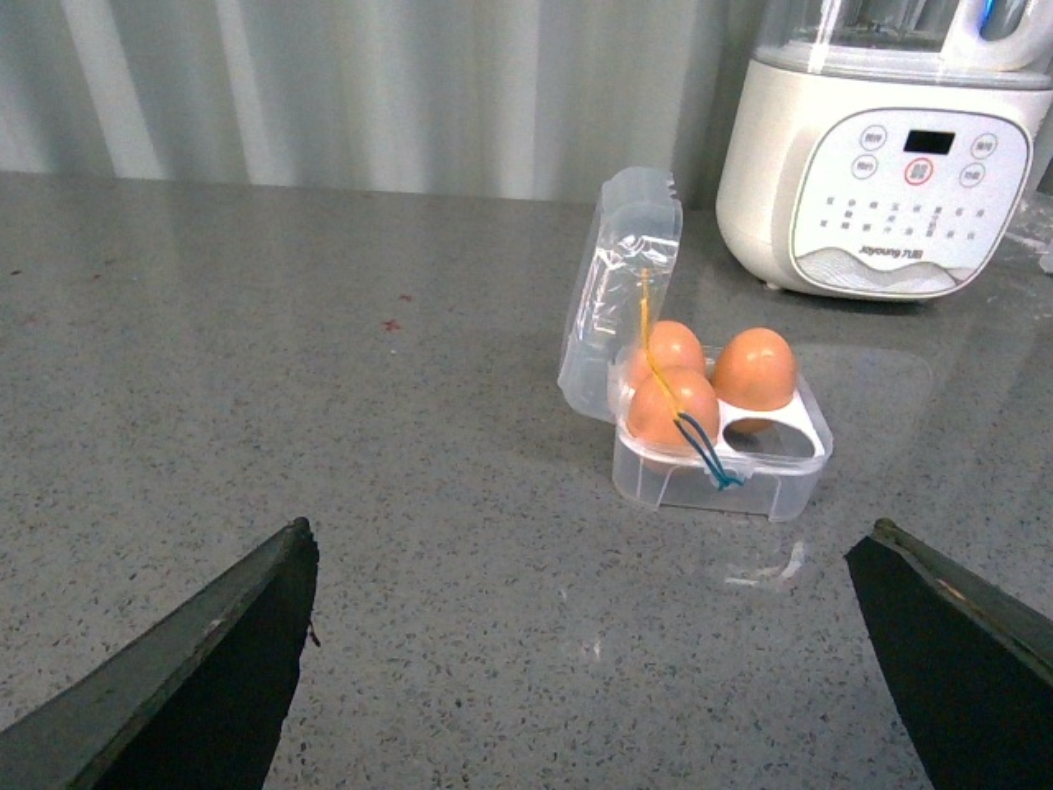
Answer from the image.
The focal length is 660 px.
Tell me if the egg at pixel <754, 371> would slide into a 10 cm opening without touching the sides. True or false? True
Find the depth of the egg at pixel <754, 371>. 330 mm
